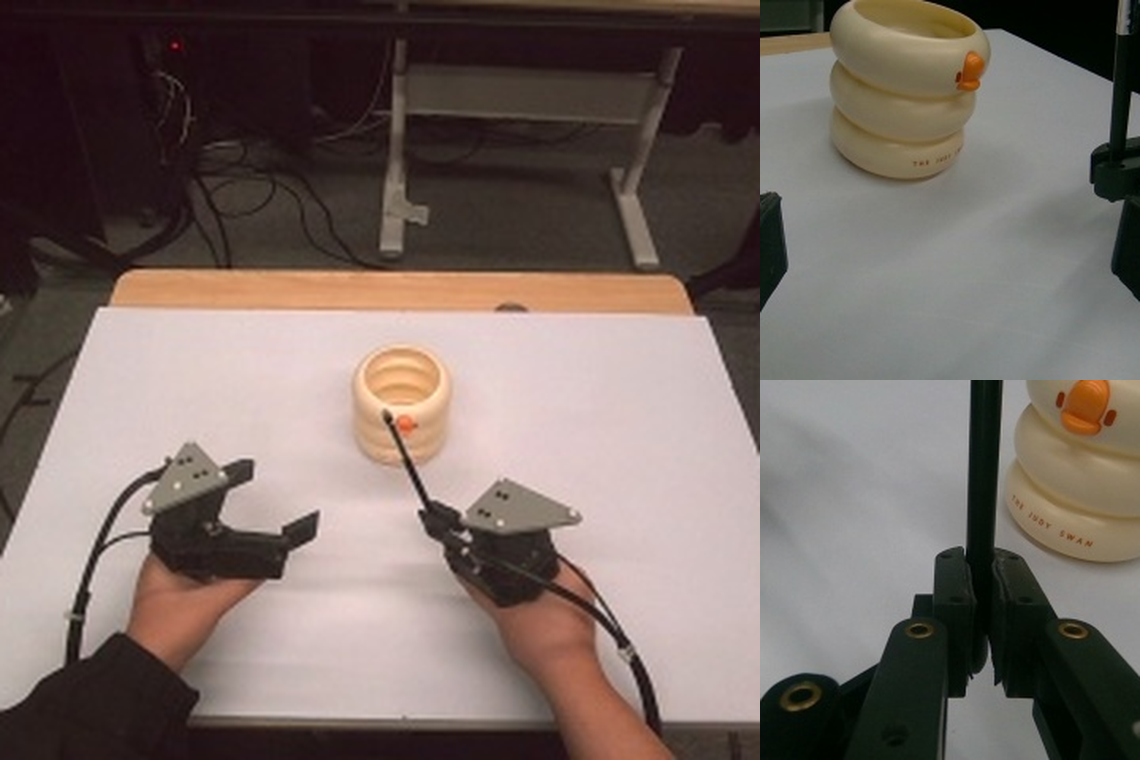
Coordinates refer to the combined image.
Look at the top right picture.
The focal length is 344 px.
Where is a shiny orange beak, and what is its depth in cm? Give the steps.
Location: (969, 70)
Endpoints: (965, 91), (976, 53)
Span in the image = √((976 - 965)² + (91 - 53)²) = 40 px
Actual span ≈ 2.2 cm
Depth = focal length × actual span / span in the image = 344 × 2.2 / 40 = 18.9 cm
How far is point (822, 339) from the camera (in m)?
0.15
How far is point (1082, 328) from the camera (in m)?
0.18
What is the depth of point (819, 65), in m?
0.36
